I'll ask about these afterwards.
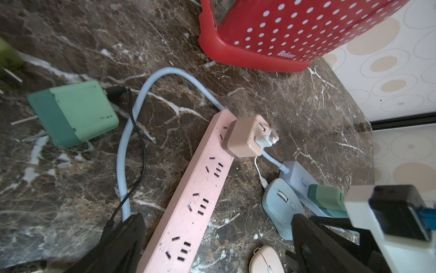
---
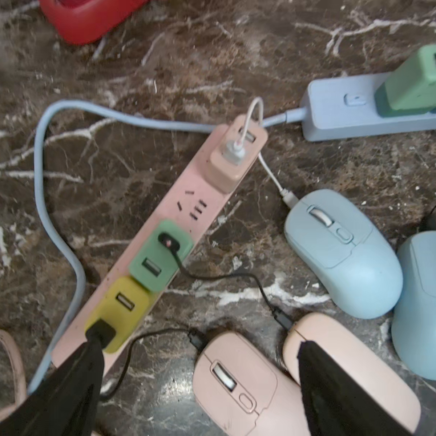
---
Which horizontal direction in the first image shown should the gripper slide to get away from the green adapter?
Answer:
Right
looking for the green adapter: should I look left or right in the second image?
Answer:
Right
